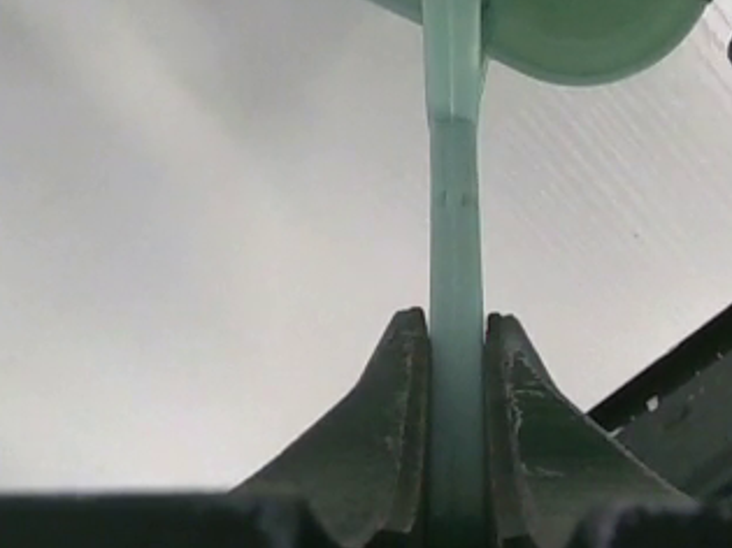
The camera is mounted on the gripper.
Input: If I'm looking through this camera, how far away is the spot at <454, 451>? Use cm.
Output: 11.6 cm
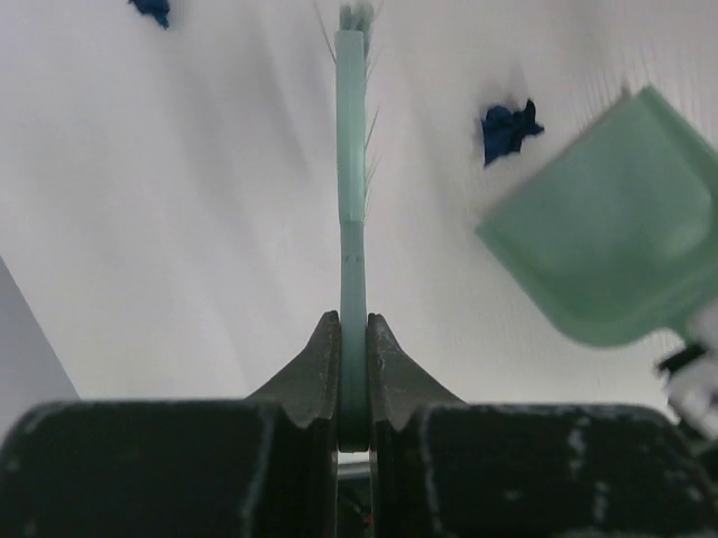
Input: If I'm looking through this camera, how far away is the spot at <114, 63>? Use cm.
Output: 35.2 cm
